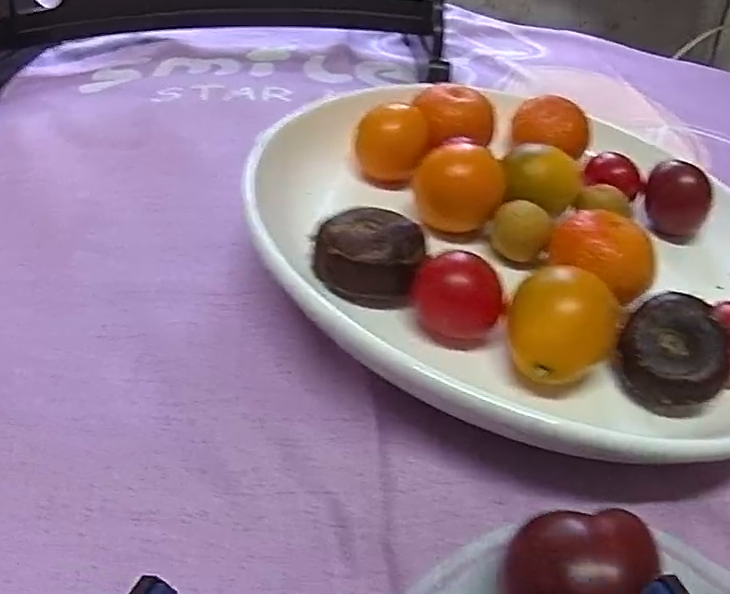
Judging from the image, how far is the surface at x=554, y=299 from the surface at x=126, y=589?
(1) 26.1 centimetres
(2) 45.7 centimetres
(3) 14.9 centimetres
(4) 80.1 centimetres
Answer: (3) 14.9 centimetres
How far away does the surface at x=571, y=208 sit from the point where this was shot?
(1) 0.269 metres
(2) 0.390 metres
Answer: (1) 0.269 metres
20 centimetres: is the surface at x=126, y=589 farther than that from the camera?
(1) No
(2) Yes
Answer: (1) No
